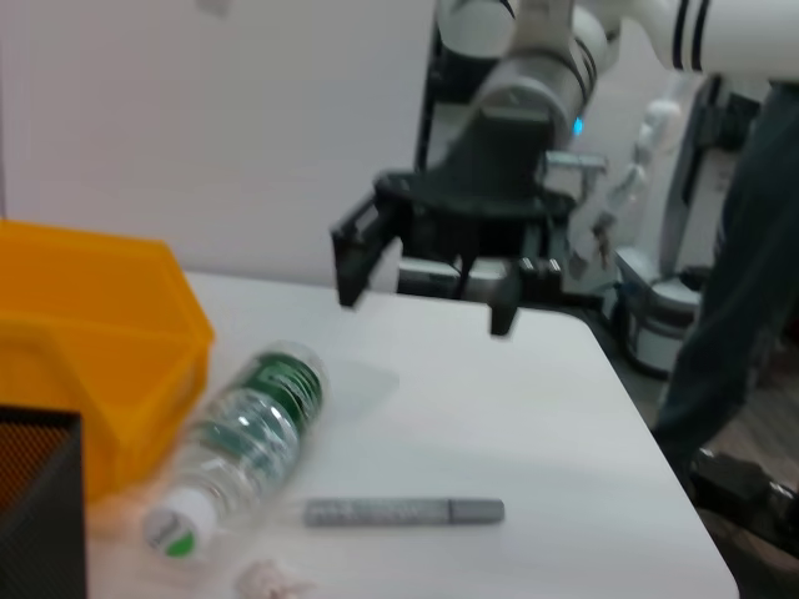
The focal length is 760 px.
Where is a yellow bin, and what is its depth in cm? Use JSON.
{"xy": [106, 336], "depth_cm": 48.7}
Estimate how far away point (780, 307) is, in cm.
134.1
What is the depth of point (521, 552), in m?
0.421
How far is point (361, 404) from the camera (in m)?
0.553
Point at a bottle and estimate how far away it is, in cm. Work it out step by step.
Position in the image: (237, 454)
Edge pixels: (198, 421), (276, 487)
Size in pixels = √((276 - 198)² + (487 - 421)²) = 102 px
Physical size ≈ 5.6 cm
Distance = focal length × physical size / size in pixels = 760 × 5.6 / 102 = 41.7 cm
